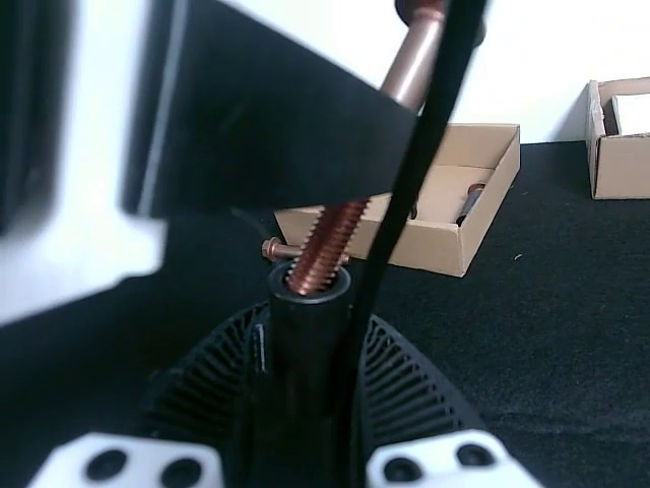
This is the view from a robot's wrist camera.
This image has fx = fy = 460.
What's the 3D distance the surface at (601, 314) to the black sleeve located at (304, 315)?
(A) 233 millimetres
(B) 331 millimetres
(A) 233 millimetres
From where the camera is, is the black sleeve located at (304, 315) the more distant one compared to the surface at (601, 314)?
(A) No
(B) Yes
(A) No
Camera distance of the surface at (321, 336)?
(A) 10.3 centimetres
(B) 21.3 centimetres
(A) 10.3 centimetres
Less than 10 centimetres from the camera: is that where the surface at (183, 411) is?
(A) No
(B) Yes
(B) Yes
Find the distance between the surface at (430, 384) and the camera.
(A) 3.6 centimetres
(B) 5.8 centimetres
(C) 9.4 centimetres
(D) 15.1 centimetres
(C) 9.4 centimetres
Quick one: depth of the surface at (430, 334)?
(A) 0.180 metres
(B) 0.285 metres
(B) 0.285 metres
